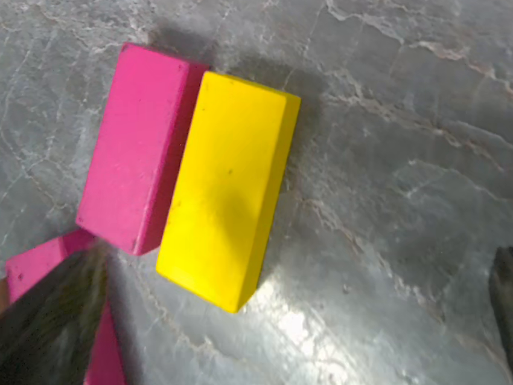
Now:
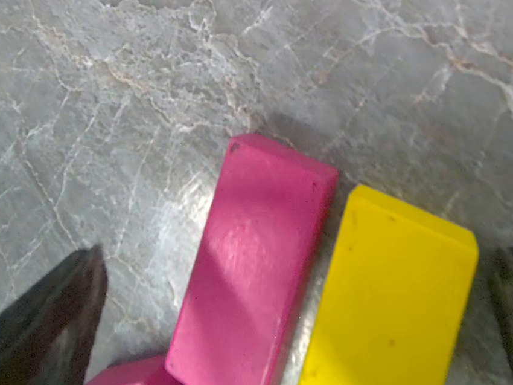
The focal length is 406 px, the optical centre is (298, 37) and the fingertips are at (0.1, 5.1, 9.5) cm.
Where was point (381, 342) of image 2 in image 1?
[223, 173]
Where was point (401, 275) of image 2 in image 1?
[237, 123]
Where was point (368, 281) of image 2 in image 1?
[215, 131]
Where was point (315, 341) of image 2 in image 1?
[181, 182]
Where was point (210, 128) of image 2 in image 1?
[118, 47]
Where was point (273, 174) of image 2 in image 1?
[150, 65]
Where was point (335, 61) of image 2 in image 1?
out of view
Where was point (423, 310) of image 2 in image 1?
[252, 145]
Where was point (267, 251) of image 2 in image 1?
[147, 121]
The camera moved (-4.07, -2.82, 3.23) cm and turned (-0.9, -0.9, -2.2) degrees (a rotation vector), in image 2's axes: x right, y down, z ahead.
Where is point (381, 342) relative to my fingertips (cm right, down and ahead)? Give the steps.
Same point in image 1: (223, 173)
Lens distortion: small
Without the rotation = (223, 173) rotated by (0.9, 0.9, 2.2) degrees = (225, 163)
Disparity in y = 163 − 342 = -179 px
Pixels from centre = 163 − 37 = 126 px
Depth = (focal length × move down − pixels from centre × move ahead) / disparity = (406 × (-2.82) − 126 × 3.23) / (-179) = (-1144.92 − 406.98) / (-179) = -1551.9 / (-179) = 8.7 cm
Right of the camera ≈ 1.8 cm
Down from the camera ≈ 6.1 cm
From the fingertips = (right, down, depth) − fingertips = (1.8, 6.1, 8.7) − (0.1, 5.1, 9.5) = (1.7, 1.0, -0.8) cm
Is that point where the fingertips would close? yes
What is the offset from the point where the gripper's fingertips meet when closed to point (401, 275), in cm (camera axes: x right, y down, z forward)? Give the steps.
Same point in image 1: (237, 123)
Lens distortion: small
Without the rotation = (237, 123) rotated by (0.9, 0.9, 2.2) degrees = (241, 114)
Disparity in y = 114 − 275 = -161 px
Pixels from centre = 114 − 37 = 77 px
Depth = (focal length × move down − pixels from centre × move ahead) / disparity = (406 × (-2.82) − 77 × 3.23) / (-161) = (-1144.92 − 248.71) / (-161) = -1393.63 / (-161) = 8.7 cm
Right of the camera ≈ 2.2 cm
Down from the camera ≈ 4.7 cm
From the fingertips = (right, down, depth) − fingertips = (2.2, 4.7, 8.7) − (0.1, 5.1, 9.5) = (2.1, -0.4, -0.8) cm
Is that point where the fingertips would close? maybe
